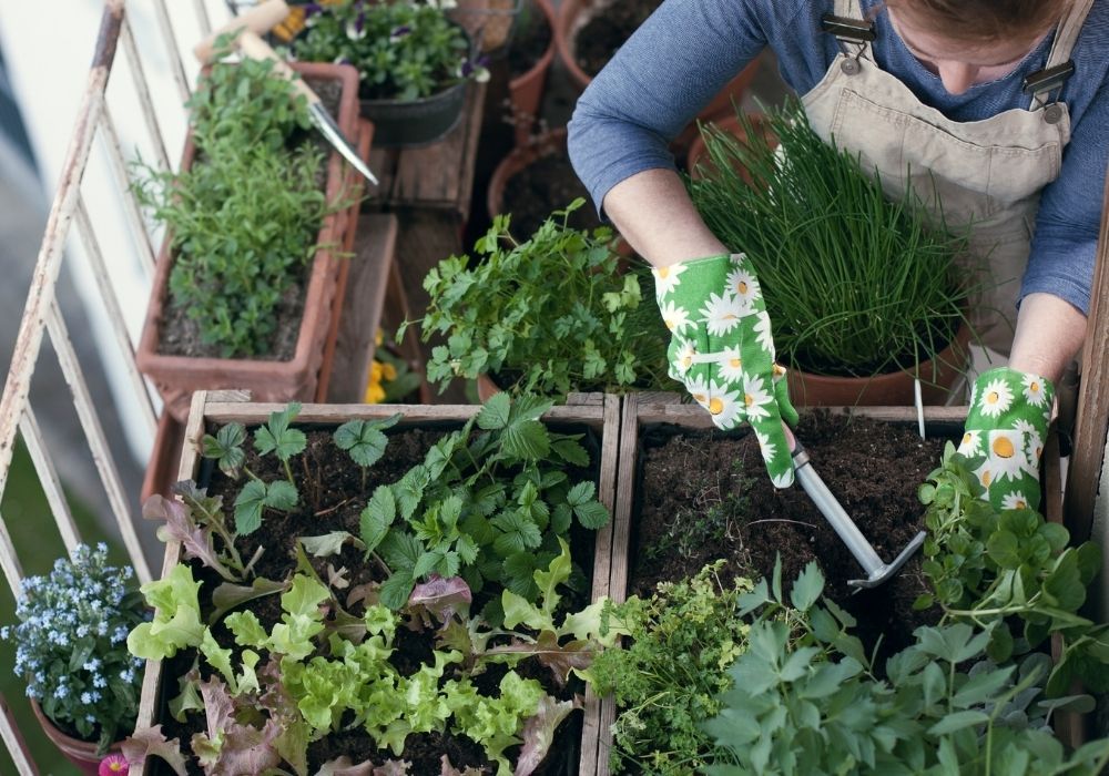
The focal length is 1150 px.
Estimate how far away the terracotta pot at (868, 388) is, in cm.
157.2
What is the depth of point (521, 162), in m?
2.816
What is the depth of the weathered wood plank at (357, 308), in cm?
230.5
